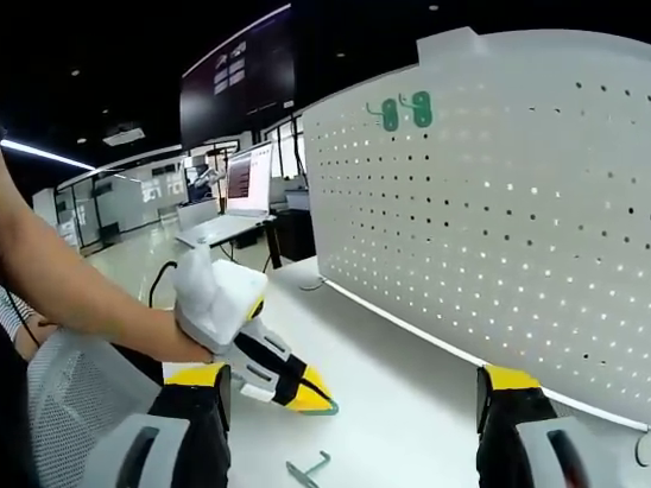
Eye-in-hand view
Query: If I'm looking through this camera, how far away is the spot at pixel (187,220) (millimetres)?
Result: 3787 mm
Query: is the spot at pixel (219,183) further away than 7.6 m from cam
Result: No
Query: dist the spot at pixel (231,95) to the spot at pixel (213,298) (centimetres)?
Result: 72.1 cm
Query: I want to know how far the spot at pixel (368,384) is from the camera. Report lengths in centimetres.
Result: 27.5 cm
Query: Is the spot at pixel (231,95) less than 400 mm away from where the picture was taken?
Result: No
